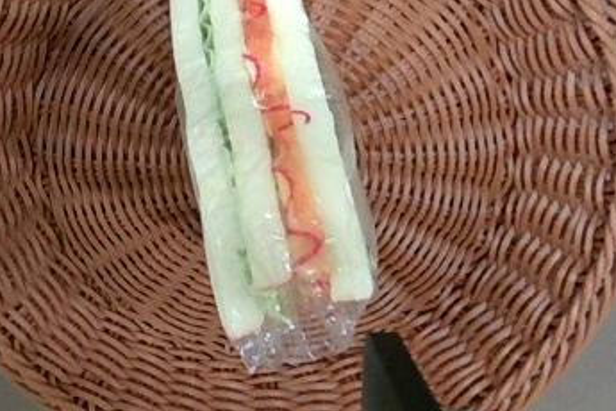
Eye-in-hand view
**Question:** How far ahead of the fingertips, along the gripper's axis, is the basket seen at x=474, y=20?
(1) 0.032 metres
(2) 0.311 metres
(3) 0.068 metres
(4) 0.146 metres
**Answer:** 4

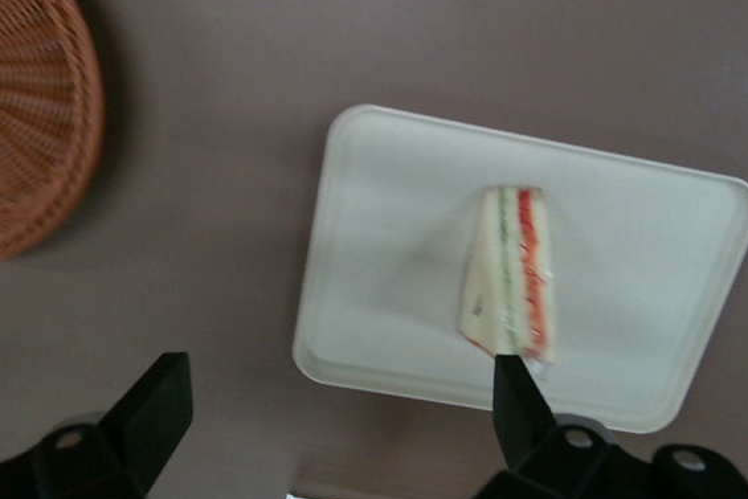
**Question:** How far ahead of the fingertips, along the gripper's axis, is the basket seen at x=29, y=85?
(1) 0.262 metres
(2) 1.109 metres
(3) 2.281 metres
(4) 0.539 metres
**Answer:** 1

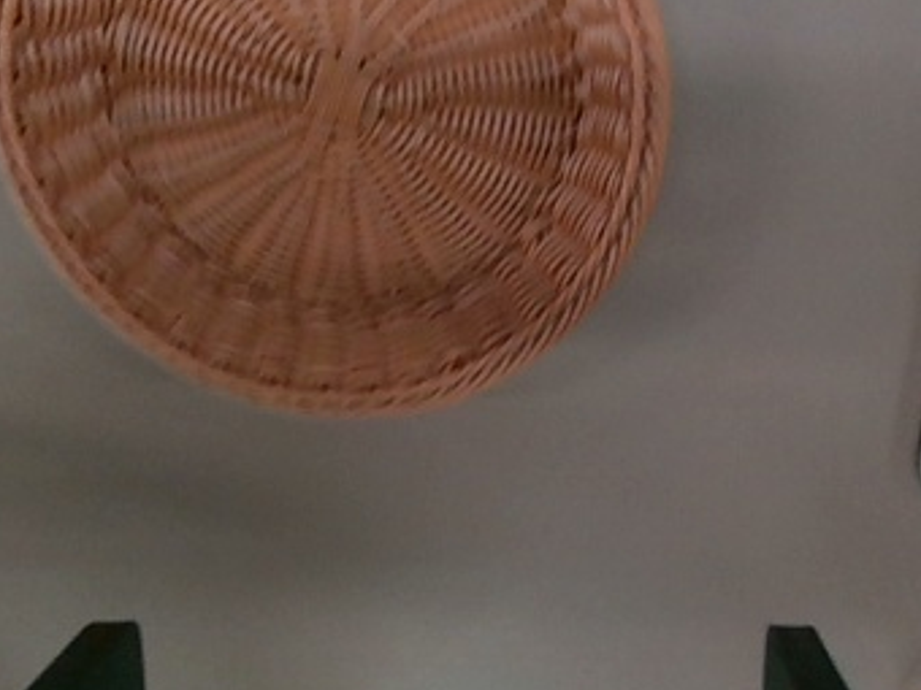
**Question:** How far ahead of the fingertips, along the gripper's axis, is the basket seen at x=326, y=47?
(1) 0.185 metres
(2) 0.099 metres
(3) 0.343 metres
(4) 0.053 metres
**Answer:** 3

